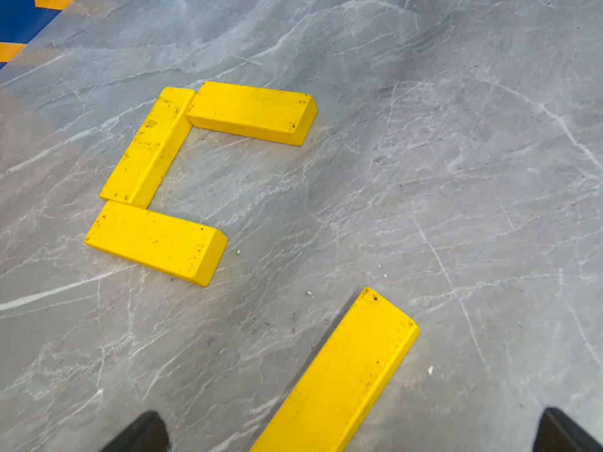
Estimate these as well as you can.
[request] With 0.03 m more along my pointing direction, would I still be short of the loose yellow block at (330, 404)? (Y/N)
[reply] Y
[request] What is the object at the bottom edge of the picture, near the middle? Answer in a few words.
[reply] A yellow rectangular block.
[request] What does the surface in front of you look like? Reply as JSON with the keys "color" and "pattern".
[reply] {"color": "grey", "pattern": "marble-like with pale veins"}
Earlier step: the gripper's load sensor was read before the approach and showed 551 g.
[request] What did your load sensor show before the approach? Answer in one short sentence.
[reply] The load sensor showed 551 g.
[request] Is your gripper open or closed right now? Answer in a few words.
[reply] It is open.
